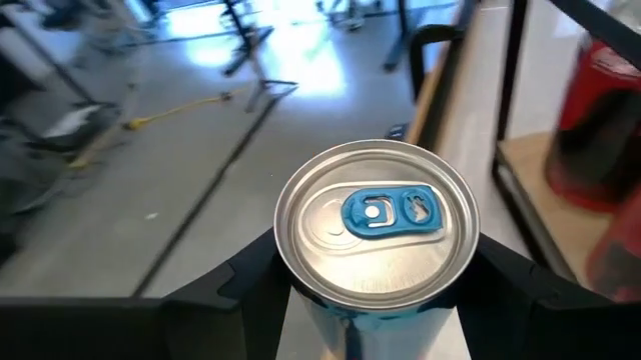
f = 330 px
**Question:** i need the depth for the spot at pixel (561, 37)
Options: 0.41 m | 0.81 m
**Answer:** 0.41 m

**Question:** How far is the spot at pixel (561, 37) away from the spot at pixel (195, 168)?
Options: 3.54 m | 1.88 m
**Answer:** 1.88 m

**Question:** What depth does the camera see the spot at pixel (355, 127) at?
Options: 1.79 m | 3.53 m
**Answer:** 1.79 m

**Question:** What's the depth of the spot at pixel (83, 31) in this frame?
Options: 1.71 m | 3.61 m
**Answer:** 3.61 m

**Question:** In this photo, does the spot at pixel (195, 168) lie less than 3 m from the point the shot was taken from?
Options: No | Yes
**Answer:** Yes

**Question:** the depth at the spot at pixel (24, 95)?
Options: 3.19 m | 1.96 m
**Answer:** 3.19 m

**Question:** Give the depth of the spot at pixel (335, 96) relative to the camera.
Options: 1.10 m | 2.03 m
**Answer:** 2.03 m

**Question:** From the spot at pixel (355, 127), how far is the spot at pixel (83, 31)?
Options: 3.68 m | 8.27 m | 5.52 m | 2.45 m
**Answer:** 3.68 m

